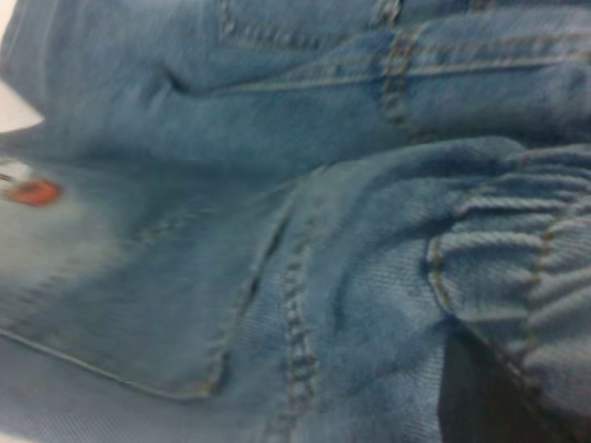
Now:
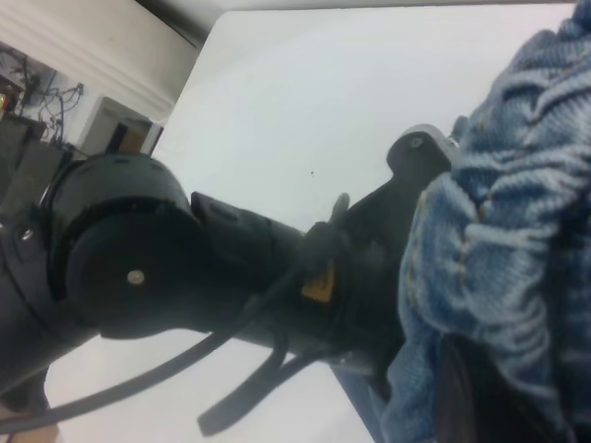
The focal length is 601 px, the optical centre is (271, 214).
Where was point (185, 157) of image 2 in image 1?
out of view
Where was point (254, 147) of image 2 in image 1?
out of view
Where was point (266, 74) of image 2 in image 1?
out of view
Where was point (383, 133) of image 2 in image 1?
out of view
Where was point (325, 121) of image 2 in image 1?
out of view
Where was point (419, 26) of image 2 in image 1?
out of view
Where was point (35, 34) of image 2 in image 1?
out of view
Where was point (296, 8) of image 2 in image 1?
out of view
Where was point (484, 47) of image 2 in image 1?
out of view
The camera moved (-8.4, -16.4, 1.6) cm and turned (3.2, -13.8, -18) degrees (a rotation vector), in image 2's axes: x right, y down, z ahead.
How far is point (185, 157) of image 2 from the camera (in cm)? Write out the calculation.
Match in image 1: out of view, so can't triangulate
Depth ≈ 82.5 cm
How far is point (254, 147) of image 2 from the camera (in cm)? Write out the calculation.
Match in image 1: out of view, so can't triangulate
Depth ≈ 68.4 cm
